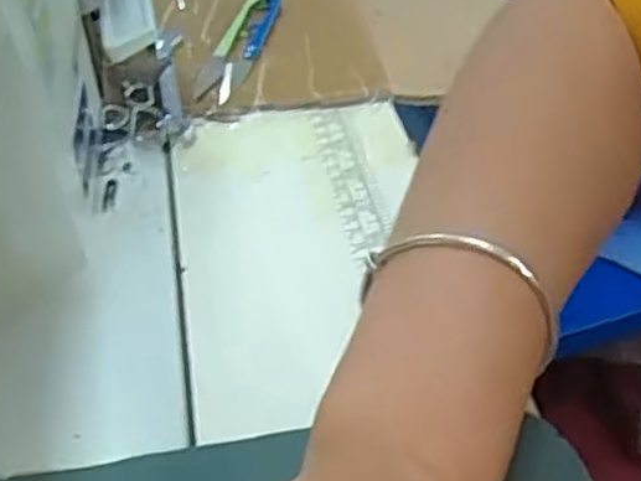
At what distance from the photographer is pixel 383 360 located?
235 millimetres

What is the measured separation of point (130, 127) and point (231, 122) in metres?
0.053

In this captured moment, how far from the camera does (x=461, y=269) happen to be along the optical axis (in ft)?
0.814

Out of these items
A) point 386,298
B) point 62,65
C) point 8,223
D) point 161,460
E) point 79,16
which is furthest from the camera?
point 79,16

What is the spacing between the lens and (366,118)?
0.449 m

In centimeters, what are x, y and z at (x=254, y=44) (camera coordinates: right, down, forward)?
(-3.9, -11.7, 49.9)

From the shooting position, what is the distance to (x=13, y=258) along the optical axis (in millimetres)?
327

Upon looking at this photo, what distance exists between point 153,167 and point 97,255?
2.70 inches

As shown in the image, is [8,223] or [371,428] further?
[8,223]

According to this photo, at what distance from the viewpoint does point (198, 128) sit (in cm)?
43.5

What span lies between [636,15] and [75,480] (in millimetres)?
247

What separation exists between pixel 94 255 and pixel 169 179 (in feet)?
0.218

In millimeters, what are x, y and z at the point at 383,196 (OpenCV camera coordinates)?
(30, -21, 395)

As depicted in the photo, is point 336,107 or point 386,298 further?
point 336,107

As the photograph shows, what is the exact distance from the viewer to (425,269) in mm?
250

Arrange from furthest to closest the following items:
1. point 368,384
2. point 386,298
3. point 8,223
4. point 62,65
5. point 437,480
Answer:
point 62,65
point 8,223
point 386,298
point 368,384
point 437,480

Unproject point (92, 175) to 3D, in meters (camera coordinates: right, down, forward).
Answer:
(-0.113, -0.032, 0.409)

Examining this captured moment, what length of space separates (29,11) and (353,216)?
0.163 meters

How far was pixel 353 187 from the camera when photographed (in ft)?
1.313

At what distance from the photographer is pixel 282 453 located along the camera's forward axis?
28.8 centimetres

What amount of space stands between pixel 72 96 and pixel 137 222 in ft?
0.208

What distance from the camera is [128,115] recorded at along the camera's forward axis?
0.441 m

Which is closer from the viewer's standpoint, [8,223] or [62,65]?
[8,223]
